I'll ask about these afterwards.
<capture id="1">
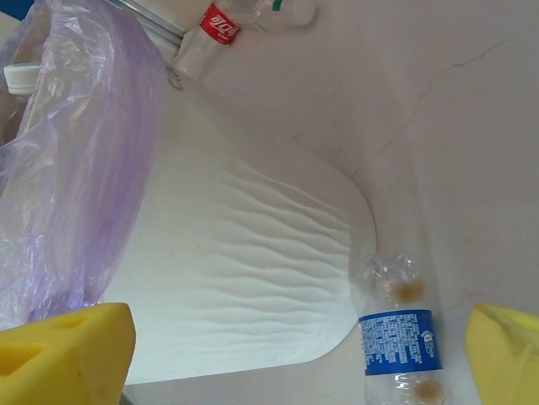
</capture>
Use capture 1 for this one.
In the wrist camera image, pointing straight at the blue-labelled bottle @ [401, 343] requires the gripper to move down.
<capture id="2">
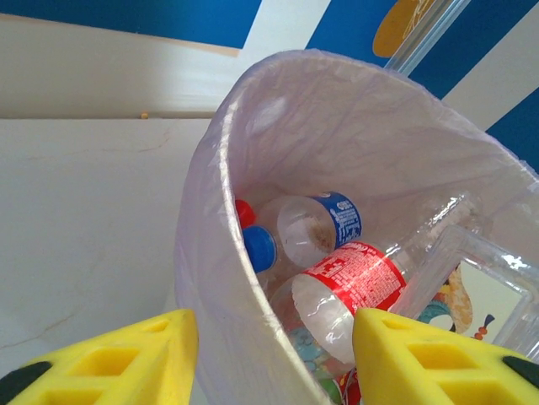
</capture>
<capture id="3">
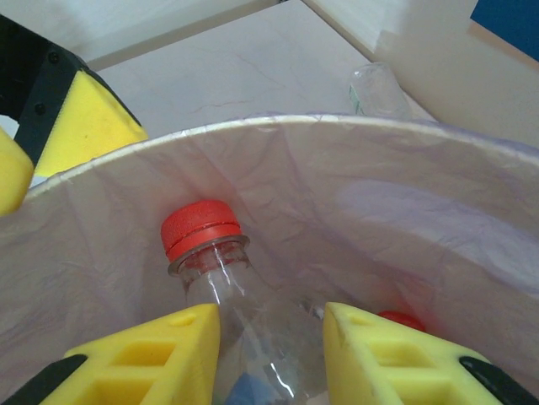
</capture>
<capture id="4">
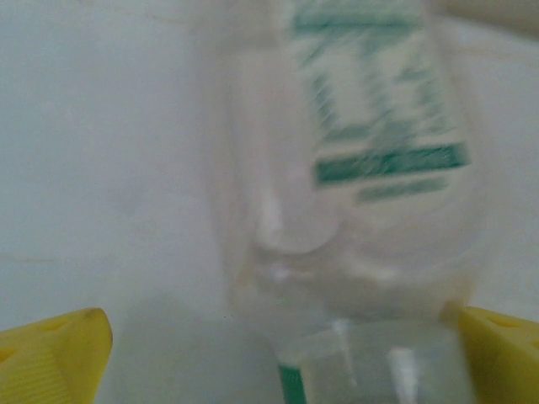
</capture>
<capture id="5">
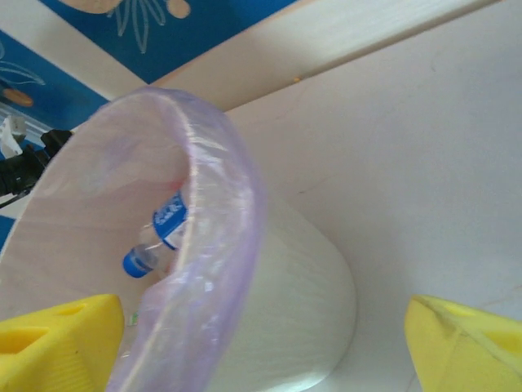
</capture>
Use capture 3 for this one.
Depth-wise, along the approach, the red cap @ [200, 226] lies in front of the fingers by 3.2 cm.
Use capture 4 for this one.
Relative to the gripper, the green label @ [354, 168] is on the right.
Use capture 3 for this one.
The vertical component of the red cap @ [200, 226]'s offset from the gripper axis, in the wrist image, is 1.2 cm up.
